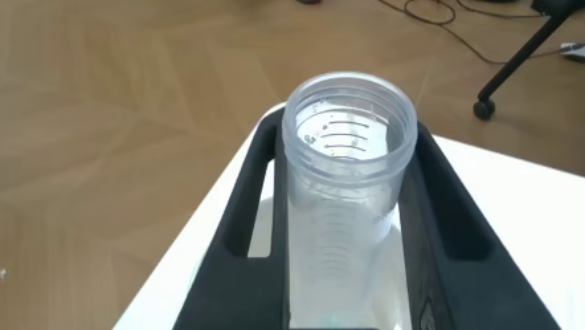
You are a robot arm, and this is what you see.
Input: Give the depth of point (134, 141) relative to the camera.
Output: 128 centimetres.
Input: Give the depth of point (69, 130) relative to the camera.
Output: 132 centimetres.
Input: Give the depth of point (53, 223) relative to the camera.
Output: 112 centimetres.
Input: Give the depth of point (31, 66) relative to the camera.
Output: 153 centimetres.
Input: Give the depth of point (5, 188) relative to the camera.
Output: 120 centimetres.
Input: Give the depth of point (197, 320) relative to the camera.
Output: 7 centimetres.
